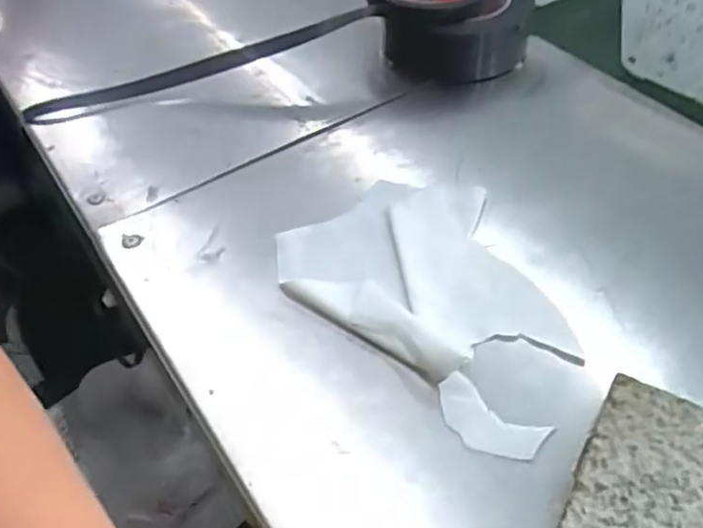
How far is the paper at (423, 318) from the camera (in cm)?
38.3
